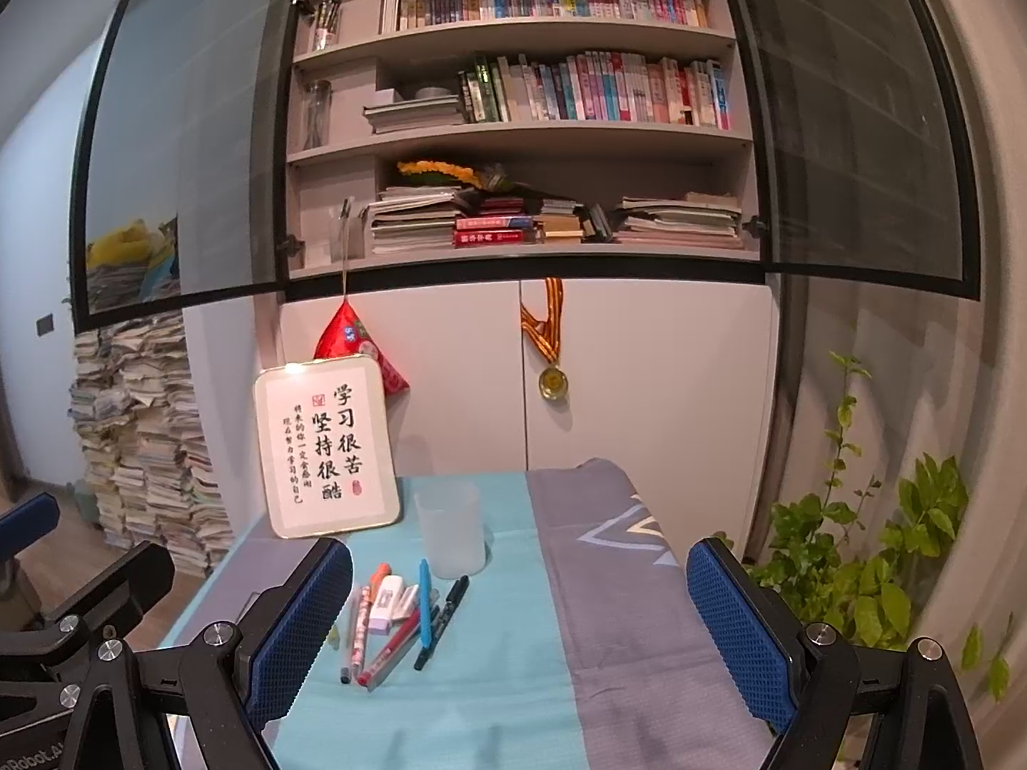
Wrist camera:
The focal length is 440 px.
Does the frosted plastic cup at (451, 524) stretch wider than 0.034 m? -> Yes
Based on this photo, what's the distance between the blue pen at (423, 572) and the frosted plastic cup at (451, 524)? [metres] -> 0.070 m
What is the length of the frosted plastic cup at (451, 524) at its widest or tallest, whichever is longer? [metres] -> 0.116 m
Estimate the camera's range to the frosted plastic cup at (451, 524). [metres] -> 0.451 m
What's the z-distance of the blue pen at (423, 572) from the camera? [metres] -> 0.459 m
